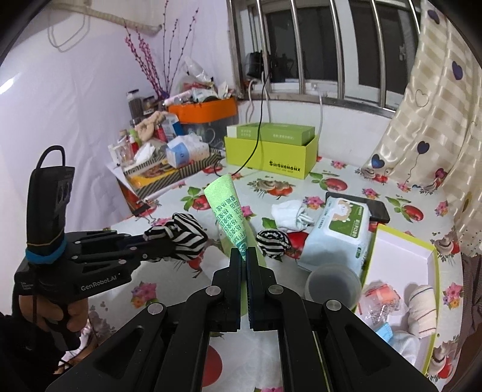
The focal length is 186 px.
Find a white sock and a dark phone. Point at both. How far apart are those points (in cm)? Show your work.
White sock: pixel (290, 215), depth: about 31.5 cm
Dark phone: pixel (380, 211), depth: about 33.8 cm
Difference across the image: about 23.5 cm
Depth difference = 33.8 - 31.5 = 2.3 cm
Straight-line distance = sqrt(difference across the image^2 + depth difference^2) = sqrt(23.5^2 + 2.3^2) = 23.6 cm
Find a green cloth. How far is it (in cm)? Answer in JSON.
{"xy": [230, 211], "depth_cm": 12.2}
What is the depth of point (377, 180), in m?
0.465
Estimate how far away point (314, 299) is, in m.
0.174
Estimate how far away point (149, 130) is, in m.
0.744
